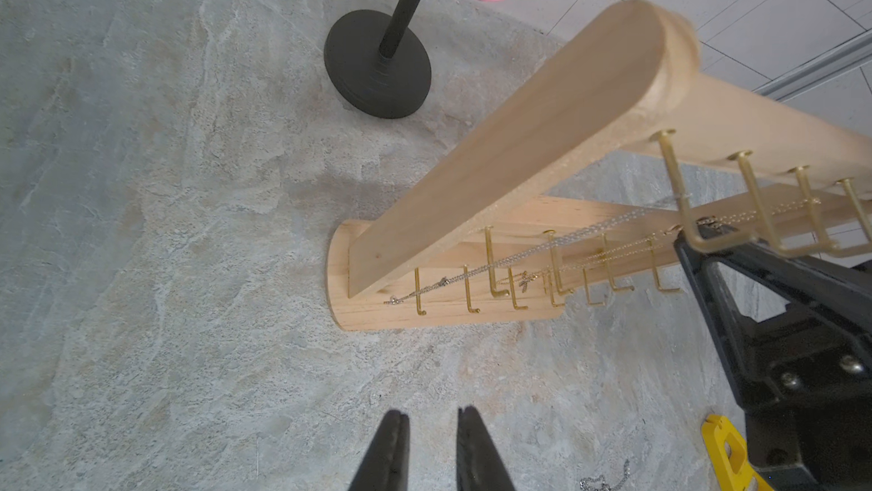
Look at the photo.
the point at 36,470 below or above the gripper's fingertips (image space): below
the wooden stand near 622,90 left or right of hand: right
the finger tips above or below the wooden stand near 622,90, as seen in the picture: below
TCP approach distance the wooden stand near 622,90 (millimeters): 22
